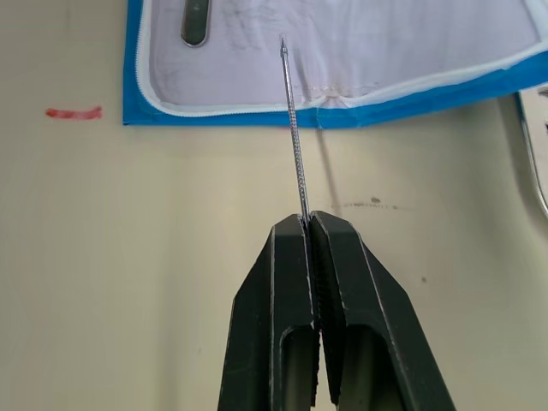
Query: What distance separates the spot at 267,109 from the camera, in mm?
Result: 150 mm
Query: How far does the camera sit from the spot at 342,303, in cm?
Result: 6.2 cm
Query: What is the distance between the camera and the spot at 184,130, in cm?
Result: 14.9 cm
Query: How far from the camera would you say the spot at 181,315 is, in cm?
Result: 13.5 cm
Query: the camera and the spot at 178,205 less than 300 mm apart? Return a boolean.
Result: true
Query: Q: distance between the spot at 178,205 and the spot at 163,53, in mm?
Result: 69 mm
